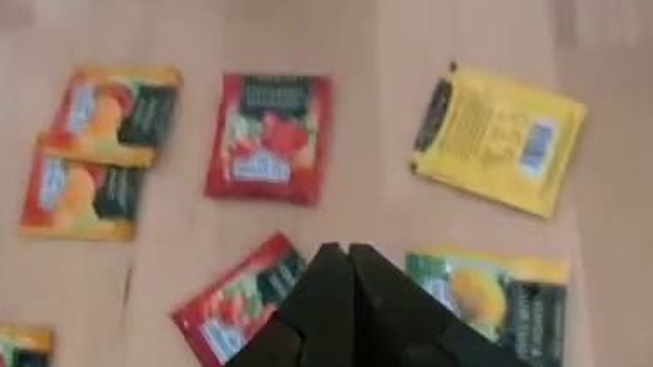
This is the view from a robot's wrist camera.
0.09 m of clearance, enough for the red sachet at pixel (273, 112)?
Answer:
Yes
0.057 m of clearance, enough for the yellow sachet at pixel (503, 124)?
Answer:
No
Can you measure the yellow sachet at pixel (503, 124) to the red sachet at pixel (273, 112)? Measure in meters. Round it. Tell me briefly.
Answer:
Looks like 0.12 m.
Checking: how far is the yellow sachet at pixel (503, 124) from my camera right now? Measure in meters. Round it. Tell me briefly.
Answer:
Somewhere near 0.29 m.
